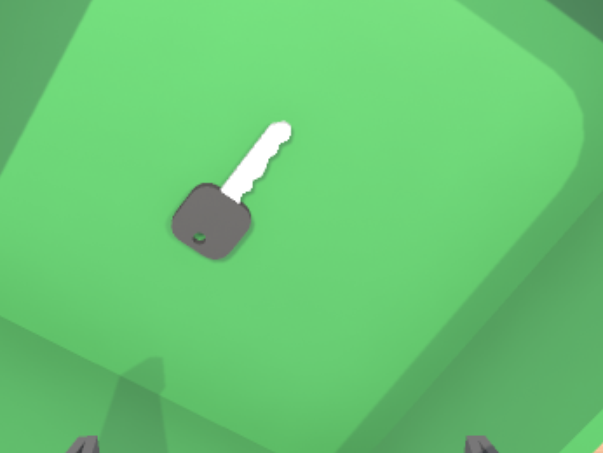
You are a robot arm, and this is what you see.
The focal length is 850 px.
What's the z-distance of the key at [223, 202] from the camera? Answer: Around 9.9 in.
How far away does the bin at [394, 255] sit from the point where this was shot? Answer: Around 10.4 in.
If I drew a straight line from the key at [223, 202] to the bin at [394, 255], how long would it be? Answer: Around 2.2 in.
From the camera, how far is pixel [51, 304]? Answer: Around 10.5 in.
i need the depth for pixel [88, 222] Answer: Around 10.1 in.
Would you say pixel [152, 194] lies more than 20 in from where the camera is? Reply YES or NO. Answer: NO.
